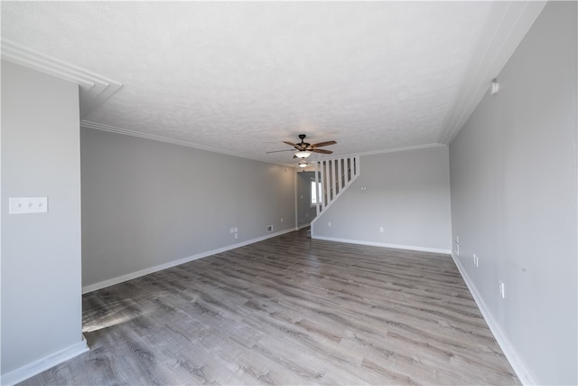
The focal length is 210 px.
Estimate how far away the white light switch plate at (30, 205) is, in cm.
162.1
